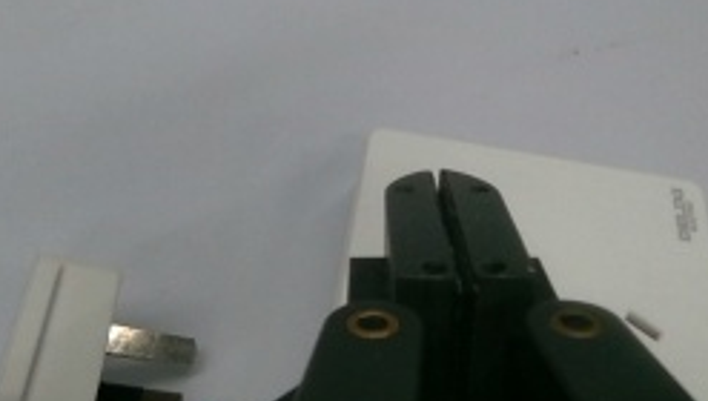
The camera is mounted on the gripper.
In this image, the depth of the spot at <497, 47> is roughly 206 mm.
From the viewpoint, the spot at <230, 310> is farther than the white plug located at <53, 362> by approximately 43 mm.
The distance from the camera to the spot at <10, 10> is 200 mm.
